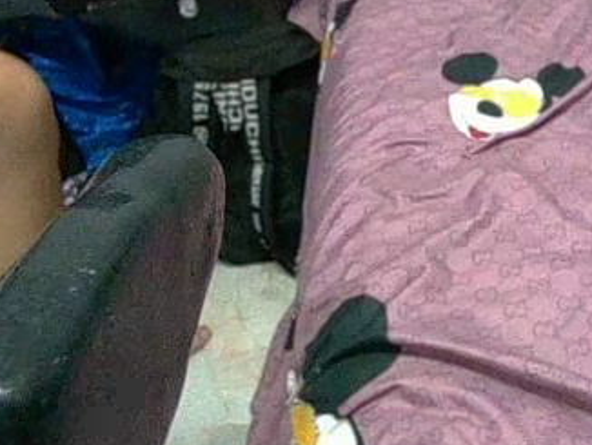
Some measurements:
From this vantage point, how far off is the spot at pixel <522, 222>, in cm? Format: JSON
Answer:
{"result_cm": 53.3}
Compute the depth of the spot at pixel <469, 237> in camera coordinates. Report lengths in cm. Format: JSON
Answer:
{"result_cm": 53.6}
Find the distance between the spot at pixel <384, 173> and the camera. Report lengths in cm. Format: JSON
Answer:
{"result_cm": 62.7}
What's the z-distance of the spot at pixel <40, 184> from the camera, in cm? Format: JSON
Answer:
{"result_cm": 87.5}
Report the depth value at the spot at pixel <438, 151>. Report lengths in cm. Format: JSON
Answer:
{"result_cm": 62.9}
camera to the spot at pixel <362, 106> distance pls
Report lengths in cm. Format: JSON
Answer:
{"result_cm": 71.2}
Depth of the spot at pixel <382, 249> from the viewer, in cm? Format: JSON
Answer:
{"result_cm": 55.7}
